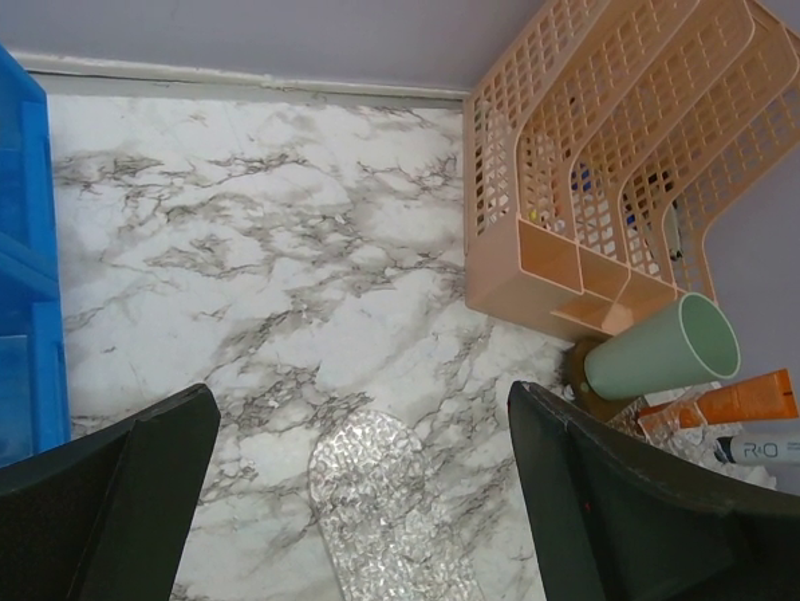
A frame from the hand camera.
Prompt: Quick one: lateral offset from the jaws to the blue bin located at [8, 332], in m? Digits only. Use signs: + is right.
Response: -0.240

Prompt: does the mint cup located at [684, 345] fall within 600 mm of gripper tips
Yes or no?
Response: Yes.

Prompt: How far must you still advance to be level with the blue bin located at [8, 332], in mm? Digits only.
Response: 139

